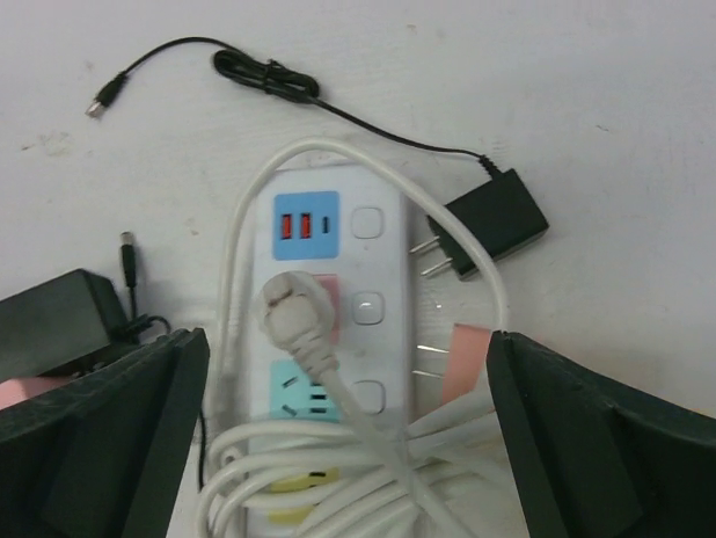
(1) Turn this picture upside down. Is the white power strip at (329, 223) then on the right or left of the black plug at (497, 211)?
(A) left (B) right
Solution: B
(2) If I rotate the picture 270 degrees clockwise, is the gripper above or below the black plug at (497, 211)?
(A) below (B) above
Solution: A
